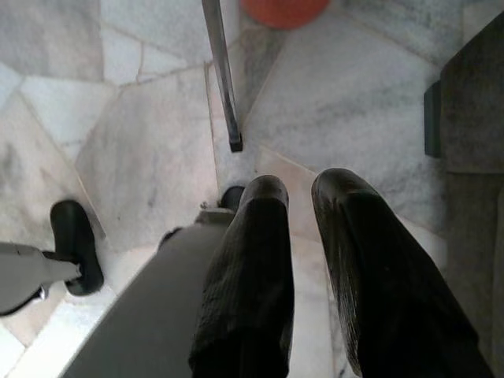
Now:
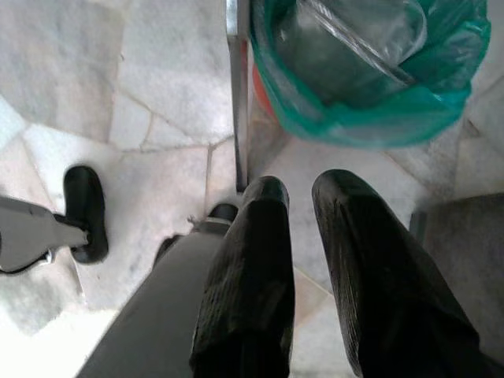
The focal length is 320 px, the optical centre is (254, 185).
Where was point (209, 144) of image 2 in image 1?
[204, 62]
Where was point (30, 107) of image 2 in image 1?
[22, 60]
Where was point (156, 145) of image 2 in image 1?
[151, 74]
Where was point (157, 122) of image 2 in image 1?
[148, 50]
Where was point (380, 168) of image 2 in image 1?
[383, 53]
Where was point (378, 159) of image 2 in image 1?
[378, 44]
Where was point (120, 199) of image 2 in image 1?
[126, 135]
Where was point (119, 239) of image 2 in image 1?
[132, 176]
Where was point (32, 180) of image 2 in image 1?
[37, 133]
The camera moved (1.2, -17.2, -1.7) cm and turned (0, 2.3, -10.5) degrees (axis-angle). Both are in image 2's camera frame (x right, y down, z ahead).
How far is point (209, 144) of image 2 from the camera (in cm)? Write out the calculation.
Same point in image 1: (204, 62)
Lens distortion: small
Without the rotation = (204, 62) rotated by (0, -2.3, 10.5) degrees = (214, 53)
Parallax in y = 53 - 144 = -91 px
Pixels from centre = 53 - 185 = -132 px
Depth = (focal length * move down - pixels from centre * move ahead) / parallax = (320 * (-17.2) - (-132) * (-1.7)) / (-91) = (-5504 - 224.4) / (-91) = -5728.4 / (-91) = 62.9 cm
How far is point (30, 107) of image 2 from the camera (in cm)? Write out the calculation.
Same point in image 1: (22, 60)
Lens distortion: small
Without the rotation = (22, 60) rotated by (0, -2.3, 10.5) degrees = (30, 14)
Parallax in y = 14 - 107 = -93 px
Pixels from centre = 14 - 185 = -171 px
Depth = (focal length * move down - pixels from centre * move ahead) / parallax = (320 * (-17.2) - (-171) * (-1.7)) / (-93) = (-5504 - 290.7) / (-93) = -5794.7 / (-93) = 62.3 cm
